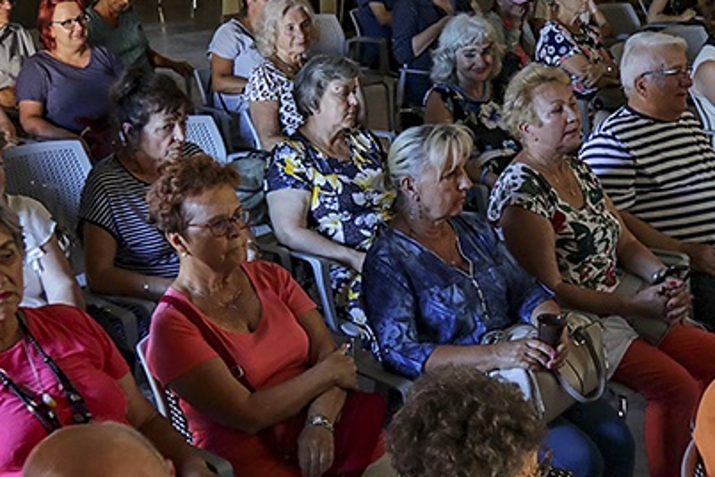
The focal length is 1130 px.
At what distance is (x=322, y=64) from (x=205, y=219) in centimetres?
117

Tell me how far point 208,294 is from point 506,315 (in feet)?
2.56

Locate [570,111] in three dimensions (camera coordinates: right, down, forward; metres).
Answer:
(0.60, -0.36, 3.17)

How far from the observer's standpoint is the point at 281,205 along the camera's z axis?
3.47 m

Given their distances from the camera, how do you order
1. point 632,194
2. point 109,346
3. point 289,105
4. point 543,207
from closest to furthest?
point 109,346
point 543,207
point 632,194
point 289,105

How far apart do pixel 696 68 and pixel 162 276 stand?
2526mm

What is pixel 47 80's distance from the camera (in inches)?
182

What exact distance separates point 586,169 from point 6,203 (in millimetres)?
1655

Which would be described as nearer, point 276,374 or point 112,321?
point 276,374

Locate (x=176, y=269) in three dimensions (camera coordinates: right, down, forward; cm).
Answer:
(-55, 9, 347)

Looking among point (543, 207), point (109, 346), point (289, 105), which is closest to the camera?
point (109, 346)

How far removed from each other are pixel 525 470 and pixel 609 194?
1969mm

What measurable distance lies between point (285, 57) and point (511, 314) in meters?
2.04

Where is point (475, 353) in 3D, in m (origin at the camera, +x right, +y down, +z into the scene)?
(0.28, 0.27, 2.65)

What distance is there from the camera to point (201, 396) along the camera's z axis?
94.9 inches

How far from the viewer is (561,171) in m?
3.21

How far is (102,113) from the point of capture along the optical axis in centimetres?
474

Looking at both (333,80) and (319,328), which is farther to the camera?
(333,80)

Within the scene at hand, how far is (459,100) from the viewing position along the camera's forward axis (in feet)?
15.7

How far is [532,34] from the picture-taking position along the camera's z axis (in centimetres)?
634

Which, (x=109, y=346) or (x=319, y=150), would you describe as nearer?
(x=109, y=346)

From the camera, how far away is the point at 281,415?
2.47 metres

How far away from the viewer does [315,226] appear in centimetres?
348
